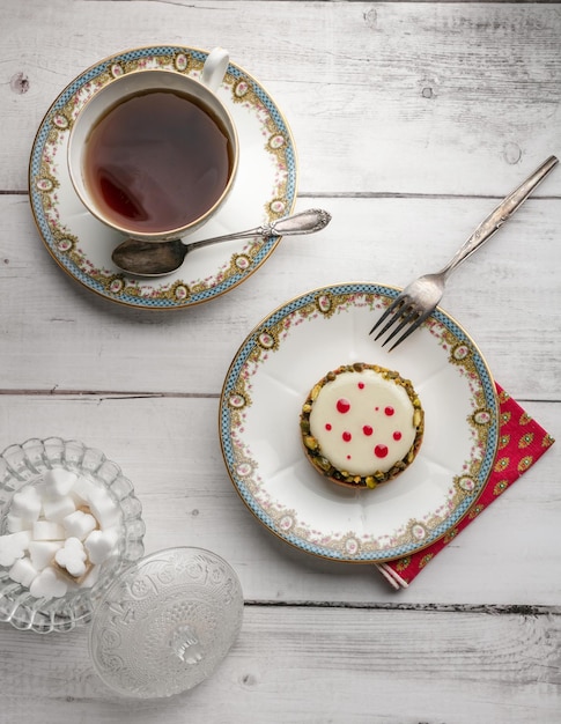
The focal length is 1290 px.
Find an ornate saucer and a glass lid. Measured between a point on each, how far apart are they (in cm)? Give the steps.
Ornate saucer: pixel (279, 436), depth ≈ 76.7 cm
Glass lid: pixel (167, 622), depth ≈ 75.6 cm
Offset in the image plane ≈ 12.7 cm
Depth offset = 76.7 - 75.6 = 1.1 cm
Distance = √(offset in the image plane² + depth offset²) = √(12.7² + 1.1²) = 12.7 cm
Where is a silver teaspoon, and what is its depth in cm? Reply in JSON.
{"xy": [178, 250], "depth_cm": 75.3}
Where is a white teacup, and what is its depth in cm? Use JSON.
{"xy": [156, 150], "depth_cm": 73.0}
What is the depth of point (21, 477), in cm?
76.5
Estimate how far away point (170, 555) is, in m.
0.760
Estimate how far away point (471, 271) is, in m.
0.787
